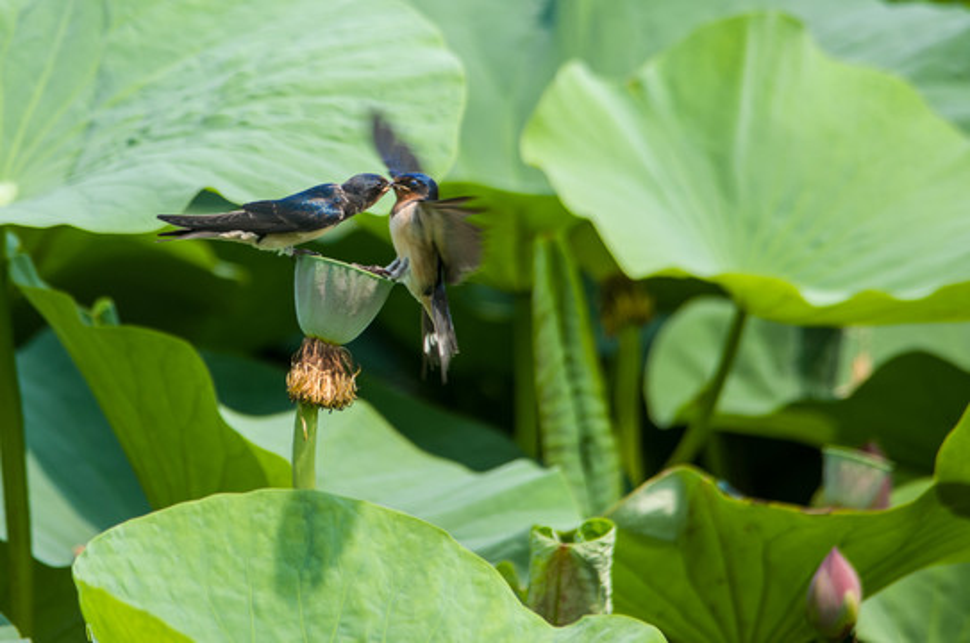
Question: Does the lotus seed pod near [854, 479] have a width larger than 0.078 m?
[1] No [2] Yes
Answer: 1

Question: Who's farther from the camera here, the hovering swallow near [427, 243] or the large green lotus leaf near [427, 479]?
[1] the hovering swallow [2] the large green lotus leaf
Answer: 2

